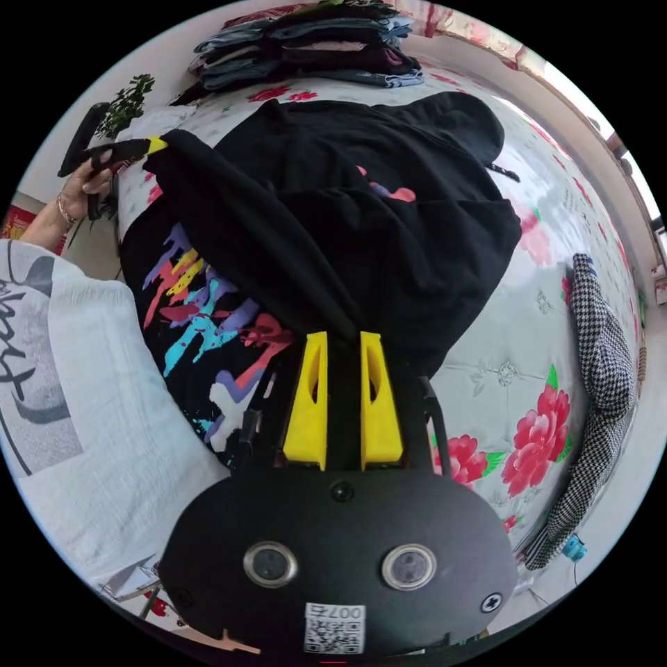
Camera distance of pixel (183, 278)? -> 18.8 cm or so.
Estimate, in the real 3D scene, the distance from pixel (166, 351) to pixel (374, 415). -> Straight line: 25.0 cm.
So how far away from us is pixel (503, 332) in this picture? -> Roughly 17.8 cm from the viewpoint.
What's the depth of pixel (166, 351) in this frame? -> It's roughly 18.5 cm from the lens.
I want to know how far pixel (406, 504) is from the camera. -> About 3.9 cm.
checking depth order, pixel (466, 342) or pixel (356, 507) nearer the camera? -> Pretty sure it's pixel (356, 507).
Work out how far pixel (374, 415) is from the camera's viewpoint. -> I'd say 7.0 cm.
